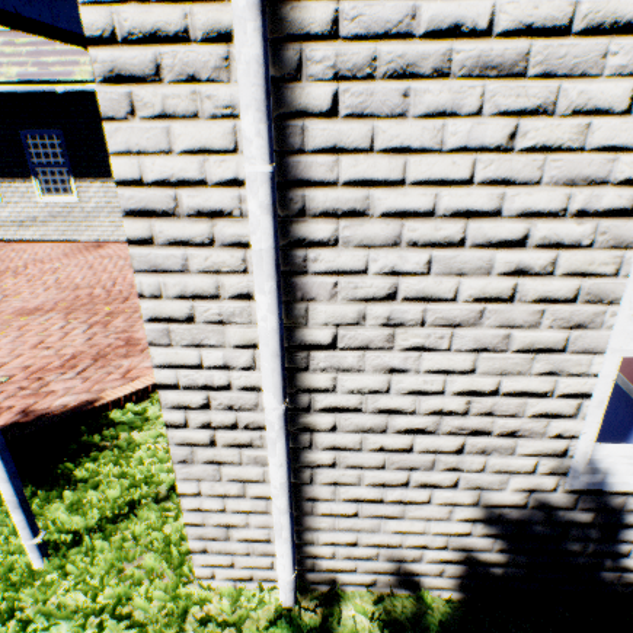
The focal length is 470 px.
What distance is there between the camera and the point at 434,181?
1.86 meters

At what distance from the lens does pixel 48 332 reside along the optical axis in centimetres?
668

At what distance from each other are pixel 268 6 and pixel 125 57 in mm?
538

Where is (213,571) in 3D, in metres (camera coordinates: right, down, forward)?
(-0.65, 1.60, 2.76)

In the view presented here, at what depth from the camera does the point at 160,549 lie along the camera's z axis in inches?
119

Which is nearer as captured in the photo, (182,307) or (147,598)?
(182,307)

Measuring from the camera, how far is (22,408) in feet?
15.5

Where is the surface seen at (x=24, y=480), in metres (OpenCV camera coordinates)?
(-2.36, 1.34, 3.66)

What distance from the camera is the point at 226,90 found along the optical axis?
180cm

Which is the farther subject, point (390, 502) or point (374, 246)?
point (390, 502)

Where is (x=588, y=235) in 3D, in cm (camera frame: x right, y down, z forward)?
(108, -31, 188)

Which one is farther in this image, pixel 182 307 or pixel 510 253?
pixel 182 307

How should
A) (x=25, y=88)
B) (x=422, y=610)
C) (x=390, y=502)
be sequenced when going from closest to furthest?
(x=390, y=502) → (x=422, y=610) → (x=25, y=88)

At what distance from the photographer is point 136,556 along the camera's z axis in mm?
3024

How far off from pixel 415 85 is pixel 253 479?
1968mm

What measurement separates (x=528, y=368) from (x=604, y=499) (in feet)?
3.10

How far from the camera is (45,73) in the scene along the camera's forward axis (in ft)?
33.5

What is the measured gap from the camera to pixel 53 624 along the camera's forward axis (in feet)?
8.48

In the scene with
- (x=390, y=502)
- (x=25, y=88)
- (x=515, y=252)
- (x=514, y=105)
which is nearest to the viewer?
(x=514, y=105)

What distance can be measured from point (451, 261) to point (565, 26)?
0.83 meters

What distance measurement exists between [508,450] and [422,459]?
429 millimetres

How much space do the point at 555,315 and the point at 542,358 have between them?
21 centimetres

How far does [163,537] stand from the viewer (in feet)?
10.4
